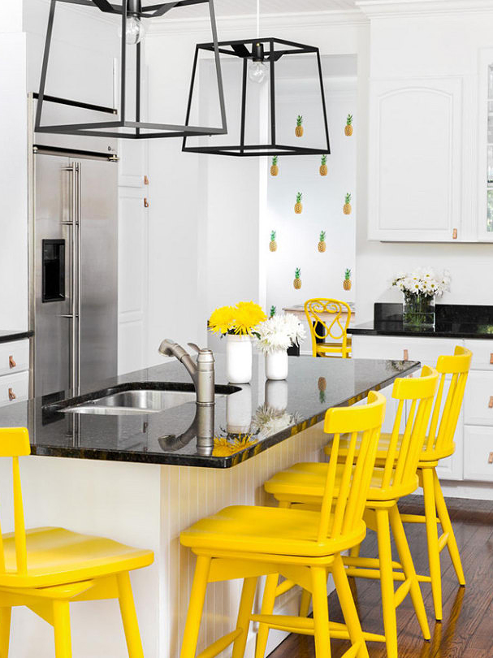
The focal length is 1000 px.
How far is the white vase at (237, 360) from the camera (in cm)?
359.0
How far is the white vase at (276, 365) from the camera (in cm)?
365.2
